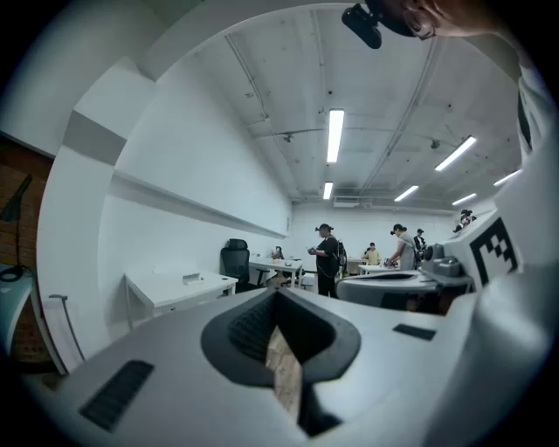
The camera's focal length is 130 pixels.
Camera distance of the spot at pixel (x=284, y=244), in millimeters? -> Roughly 4899 mm.
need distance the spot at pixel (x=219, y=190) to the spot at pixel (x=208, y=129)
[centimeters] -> Looks like 74.6 cm.
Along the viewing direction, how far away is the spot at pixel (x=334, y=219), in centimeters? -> The depth is 513.6 cm.
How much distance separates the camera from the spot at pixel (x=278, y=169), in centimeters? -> About 345.2 cm.
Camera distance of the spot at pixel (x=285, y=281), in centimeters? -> It's about 349.9 cm away.
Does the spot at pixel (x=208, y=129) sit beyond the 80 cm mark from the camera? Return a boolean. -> True
